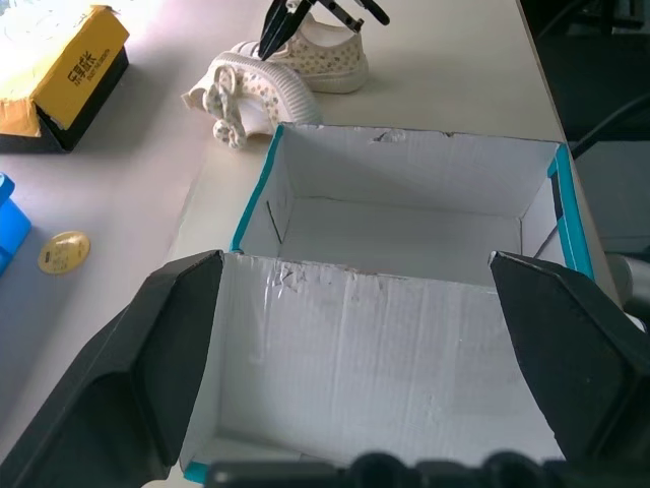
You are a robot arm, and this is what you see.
Is the camera closer to pixel 558,436 than to pixel 255,235? Answer yes or no.
yes
From the camera, how far is pixel 259,206? A rough figure will do.
Pixel 259,206 appears at a camera distance of 27 centimetres.
Of pixel 312,125 and pixel 243,142, which is a longer way from the camera?
Depth comparison of pixel 312,125 and pixel 243,142: the farther is pixel 243,142.
